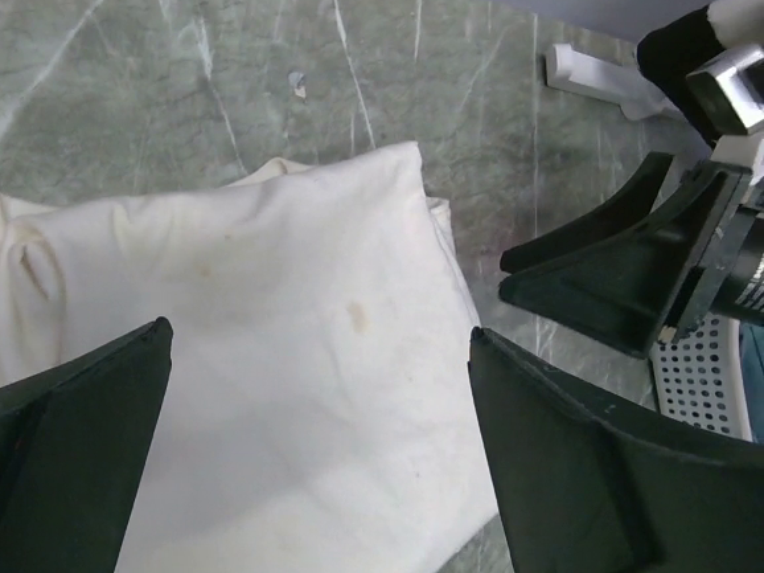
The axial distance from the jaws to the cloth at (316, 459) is 1.2 cm.
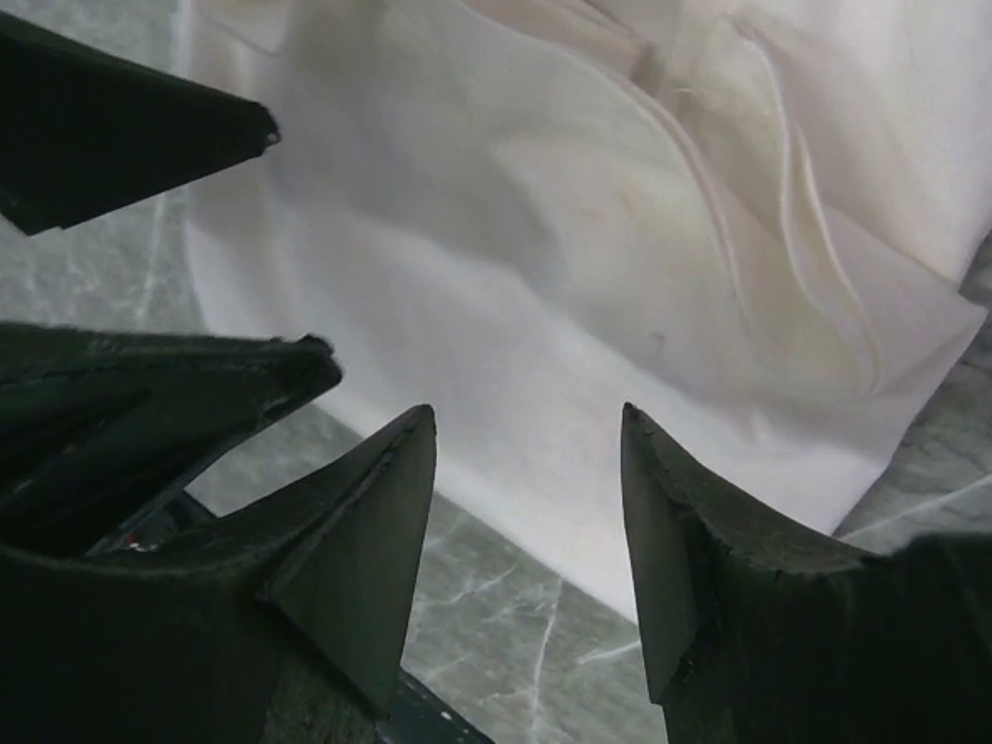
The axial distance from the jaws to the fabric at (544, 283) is 5.2 cm.
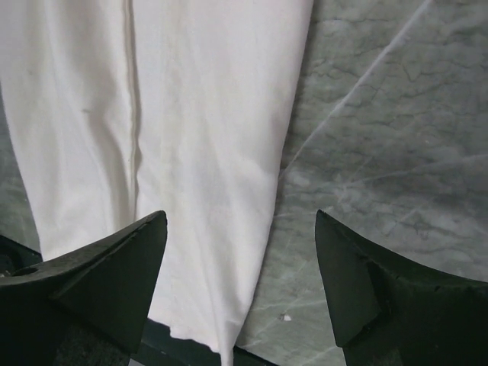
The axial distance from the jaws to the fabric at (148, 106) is 9.1 cm.
